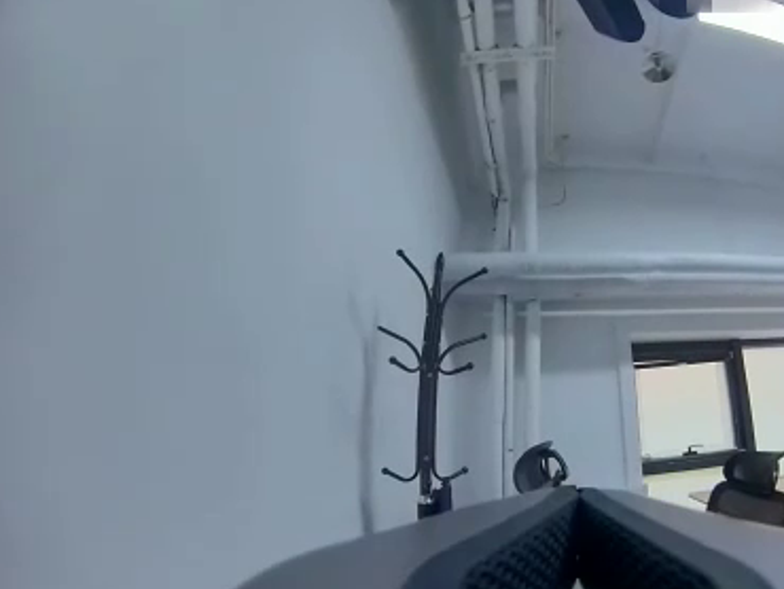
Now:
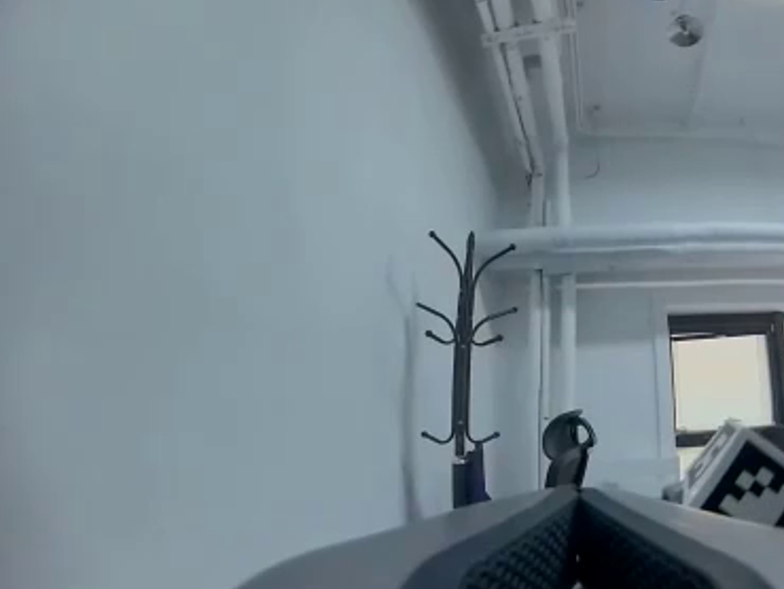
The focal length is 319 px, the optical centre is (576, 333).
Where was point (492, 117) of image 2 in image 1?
[462, 139]
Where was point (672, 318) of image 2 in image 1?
[636, 346]
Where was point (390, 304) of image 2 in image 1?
[351, 327]
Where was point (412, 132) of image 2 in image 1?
[383, 145]
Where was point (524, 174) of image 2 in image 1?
[490, 199]
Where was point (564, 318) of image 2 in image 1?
[529, 346]
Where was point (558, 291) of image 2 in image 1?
[522, 318]
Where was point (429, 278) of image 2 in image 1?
[392, 301]
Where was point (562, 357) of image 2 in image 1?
[526, 386]
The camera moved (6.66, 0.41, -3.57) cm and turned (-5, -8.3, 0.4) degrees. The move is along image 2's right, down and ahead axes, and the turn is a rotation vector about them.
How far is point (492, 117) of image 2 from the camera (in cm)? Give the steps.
In image 1: (462, 139)
Lens distortion: too large to triangulate
Depth by eye ≈ 187.8 cm
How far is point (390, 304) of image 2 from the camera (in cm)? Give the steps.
In image 1: (351, 327)
Lens distortion: too large to triangulate
Depth by eye ≈ 100.1 cm
